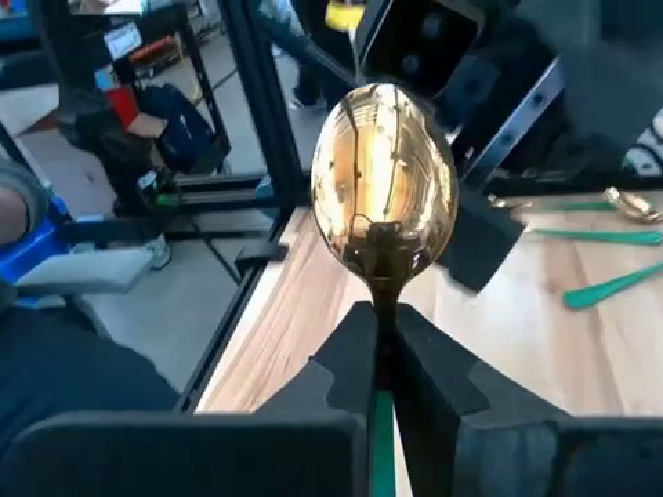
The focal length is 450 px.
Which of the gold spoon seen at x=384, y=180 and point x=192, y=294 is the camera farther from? Point x=192, y=294
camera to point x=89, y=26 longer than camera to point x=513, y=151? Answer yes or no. Yes
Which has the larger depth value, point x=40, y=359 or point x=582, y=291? Point x=40, y=359
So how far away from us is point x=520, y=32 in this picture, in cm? About 17.8 cm
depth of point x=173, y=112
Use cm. About 205.1 cm
